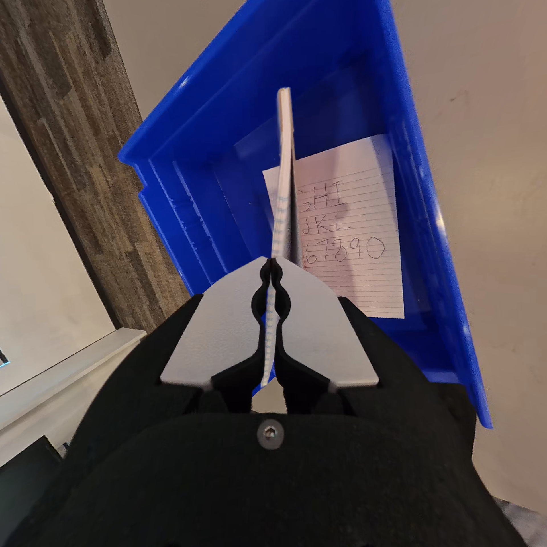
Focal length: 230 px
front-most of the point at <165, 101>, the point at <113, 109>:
point at <165, 101>
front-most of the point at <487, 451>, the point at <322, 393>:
point at <322, 393>
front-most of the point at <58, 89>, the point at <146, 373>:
point at <146, 373>
